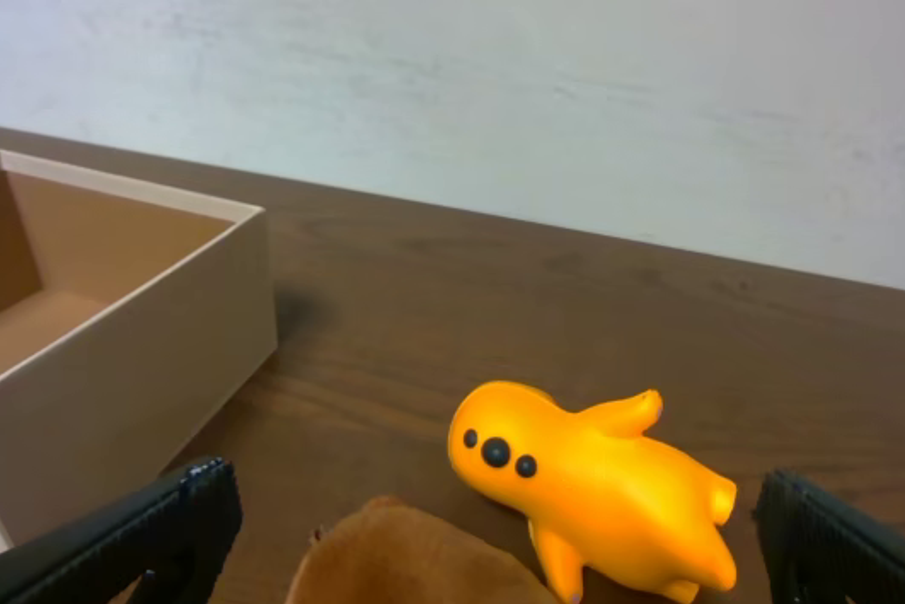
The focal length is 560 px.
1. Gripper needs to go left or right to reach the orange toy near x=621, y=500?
right
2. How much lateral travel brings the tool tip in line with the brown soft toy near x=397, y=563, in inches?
left 1.3 inches
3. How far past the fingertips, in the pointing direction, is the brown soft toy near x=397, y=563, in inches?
2.6 inches
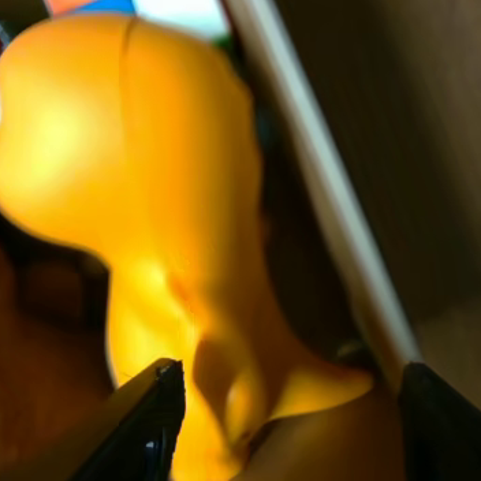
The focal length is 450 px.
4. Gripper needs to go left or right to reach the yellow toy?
left
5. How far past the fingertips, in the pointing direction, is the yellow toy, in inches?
1.1 inches
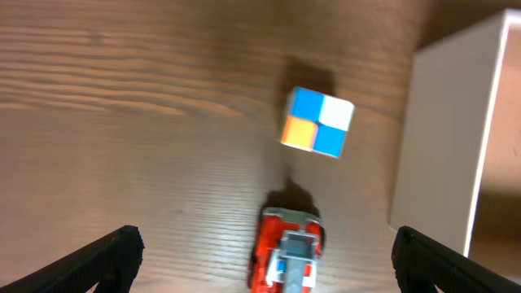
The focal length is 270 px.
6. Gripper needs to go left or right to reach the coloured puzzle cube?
right
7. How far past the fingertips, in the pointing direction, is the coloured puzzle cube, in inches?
5.7 inches
